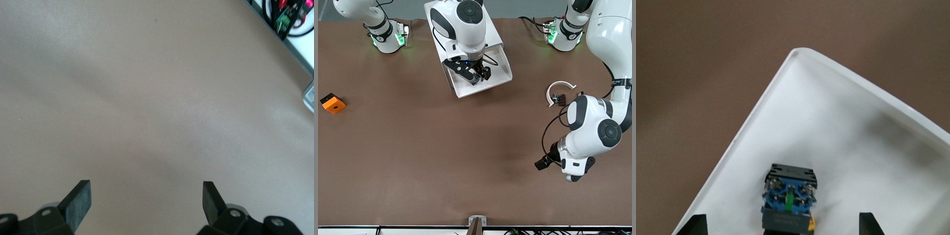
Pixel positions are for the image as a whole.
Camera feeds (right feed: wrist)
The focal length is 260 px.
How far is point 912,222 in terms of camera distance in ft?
0.677

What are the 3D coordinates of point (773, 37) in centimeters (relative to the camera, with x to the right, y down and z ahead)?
(-3.0, -12.0, 39.0)

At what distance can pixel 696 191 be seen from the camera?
42.5cm

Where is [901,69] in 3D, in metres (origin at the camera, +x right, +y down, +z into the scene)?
(0.169, -0.076, 0.400)

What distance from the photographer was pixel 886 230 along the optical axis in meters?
0.209

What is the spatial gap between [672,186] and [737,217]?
0.272 metres

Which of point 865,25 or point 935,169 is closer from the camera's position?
point 935,169

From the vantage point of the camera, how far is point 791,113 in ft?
0.618

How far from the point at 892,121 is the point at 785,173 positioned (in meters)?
0.086

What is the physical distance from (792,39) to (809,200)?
0.920ft

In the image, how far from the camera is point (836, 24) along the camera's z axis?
389 millimetres

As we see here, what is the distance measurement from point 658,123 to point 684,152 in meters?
0.060

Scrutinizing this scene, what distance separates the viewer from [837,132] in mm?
192

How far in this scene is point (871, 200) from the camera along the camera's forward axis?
0.203 meters

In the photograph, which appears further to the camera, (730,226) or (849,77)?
(730,226)

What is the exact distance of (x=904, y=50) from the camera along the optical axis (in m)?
0.396

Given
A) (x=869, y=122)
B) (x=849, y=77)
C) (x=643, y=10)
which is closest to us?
(x=849, y=77)
